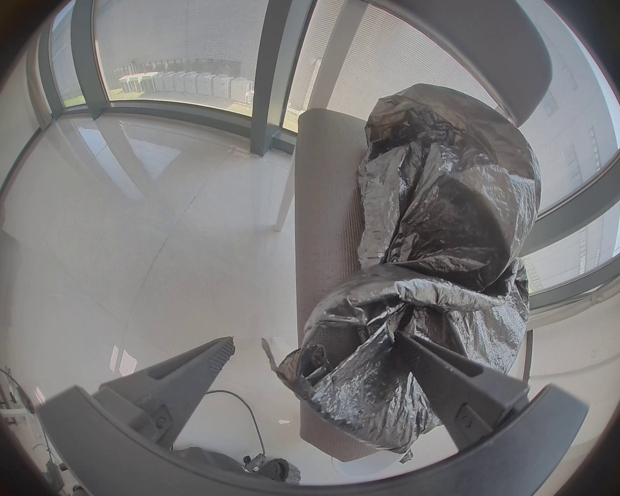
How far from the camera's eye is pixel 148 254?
17.05 inches

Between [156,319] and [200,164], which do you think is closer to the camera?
[156,319]

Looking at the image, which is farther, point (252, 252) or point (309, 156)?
point (252, 252)

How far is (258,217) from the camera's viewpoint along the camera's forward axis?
0.588m

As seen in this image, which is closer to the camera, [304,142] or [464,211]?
[464,211]

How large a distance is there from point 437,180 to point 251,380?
1.893ft

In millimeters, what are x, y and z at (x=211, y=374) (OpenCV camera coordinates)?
(-50, 64, 67)

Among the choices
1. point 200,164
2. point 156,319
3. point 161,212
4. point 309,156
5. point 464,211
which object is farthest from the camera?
point 200,164

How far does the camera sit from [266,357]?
43.7 cm

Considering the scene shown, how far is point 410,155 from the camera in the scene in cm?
11.0

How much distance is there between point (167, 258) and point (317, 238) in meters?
0.568

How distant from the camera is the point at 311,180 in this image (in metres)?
0.139

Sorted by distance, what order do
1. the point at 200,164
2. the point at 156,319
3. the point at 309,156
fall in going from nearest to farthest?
the point at 309,156 < the point at 156,319 < the point at 200,164

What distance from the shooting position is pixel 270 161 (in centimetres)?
69.6

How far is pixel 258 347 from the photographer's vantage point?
442 mm

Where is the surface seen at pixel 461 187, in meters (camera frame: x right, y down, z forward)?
(0.087, -0.035, 0.076)

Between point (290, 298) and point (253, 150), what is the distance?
0.616 metres

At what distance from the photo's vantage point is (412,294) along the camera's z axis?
7.1 centimetres

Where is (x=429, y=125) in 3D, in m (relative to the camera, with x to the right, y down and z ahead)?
(0.103, -0.106, 0.111)

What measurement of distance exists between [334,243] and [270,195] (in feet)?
1.901

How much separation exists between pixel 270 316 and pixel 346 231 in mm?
448

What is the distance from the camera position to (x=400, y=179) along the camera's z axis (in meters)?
0.104

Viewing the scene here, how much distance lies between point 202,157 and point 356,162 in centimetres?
74.6
